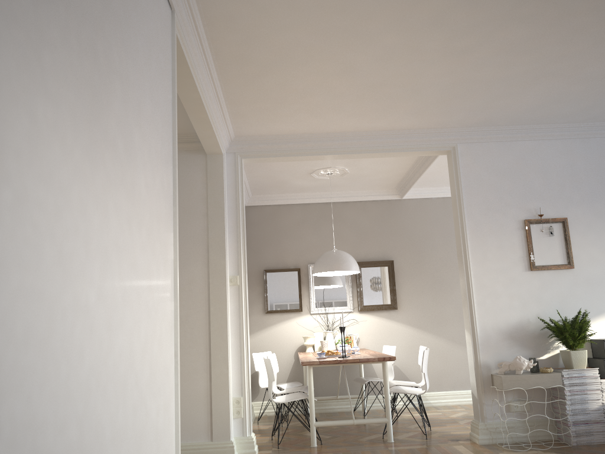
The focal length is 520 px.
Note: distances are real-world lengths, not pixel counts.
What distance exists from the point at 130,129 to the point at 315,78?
7.03 ft

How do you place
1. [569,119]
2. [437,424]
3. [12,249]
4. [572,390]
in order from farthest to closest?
[437,424]
[569,119]
[572,390]
[12,249]

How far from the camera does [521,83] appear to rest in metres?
3.98

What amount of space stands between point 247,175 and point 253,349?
221cm

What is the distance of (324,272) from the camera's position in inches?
239

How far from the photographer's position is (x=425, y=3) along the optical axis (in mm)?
2923

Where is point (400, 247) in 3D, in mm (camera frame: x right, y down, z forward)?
(1294, 167, 6890)

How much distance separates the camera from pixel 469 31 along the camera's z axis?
322 cm

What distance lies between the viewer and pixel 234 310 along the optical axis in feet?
15.1

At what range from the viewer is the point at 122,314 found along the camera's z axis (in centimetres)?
166

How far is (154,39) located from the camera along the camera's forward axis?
227cm

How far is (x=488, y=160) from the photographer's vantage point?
193 inches

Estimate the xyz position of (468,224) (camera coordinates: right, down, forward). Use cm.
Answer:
(151, -9, 478)

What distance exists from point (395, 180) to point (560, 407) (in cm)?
318

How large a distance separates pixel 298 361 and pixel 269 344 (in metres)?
0.43

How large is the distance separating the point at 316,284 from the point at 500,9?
4334mm

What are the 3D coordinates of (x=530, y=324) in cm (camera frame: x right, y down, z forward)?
(202, 79, 463)

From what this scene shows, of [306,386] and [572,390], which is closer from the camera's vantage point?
[572,390]

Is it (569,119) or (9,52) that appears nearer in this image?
(9,52)

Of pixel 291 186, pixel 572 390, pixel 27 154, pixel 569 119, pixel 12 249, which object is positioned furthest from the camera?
pixel 291 186

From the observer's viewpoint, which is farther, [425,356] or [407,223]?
[407,223]

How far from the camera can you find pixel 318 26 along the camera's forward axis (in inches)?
122

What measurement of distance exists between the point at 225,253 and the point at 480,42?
2568 millimetres
